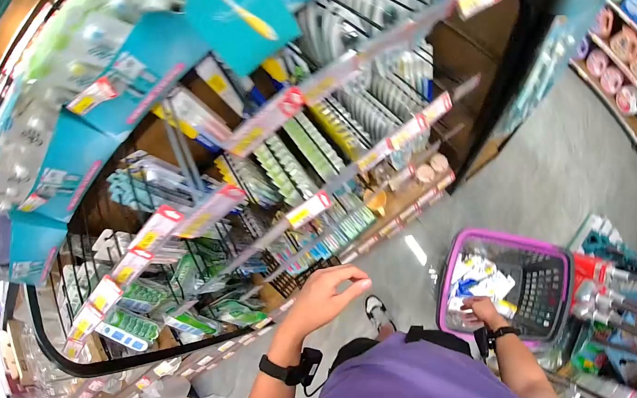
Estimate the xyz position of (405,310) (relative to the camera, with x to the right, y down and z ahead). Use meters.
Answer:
(0.451, 0.594, 1.380)

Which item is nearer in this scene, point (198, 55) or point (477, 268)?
point (198, 55)

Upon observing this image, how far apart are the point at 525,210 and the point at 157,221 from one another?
69.37 inches

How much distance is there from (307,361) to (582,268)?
1.44 metres

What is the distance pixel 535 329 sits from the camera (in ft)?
2.98

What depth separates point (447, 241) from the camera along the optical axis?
4.621 ft

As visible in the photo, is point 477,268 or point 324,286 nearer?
point 324,286

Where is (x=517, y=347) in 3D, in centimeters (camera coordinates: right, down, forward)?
(39.5, 30.0, 41.3)

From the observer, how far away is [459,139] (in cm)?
97.2

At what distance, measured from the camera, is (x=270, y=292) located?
120.9cm

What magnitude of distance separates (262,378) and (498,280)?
137.6 cm

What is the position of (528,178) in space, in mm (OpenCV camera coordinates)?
(1283, -144, 1410)

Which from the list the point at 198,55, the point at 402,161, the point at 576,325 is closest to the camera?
the point at 198,55

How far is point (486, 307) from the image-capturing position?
1.930 ft

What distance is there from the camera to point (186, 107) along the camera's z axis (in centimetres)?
47.3

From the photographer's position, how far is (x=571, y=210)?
4.230ft

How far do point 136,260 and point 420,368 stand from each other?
17.68 inches

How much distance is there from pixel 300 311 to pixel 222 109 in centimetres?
44.4

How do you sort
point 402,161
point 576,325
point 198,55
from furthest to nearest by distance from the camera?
1. point 576,325
2. point 402,161
3. point 198,55

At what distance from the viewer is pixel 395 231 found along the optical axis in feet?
4.66

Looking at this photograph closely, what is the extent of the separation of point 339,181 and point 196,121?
33.7 cm

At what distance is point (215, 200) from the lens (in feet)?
0.96

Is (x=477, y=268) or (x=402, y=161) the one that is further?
(x=477, y=268)
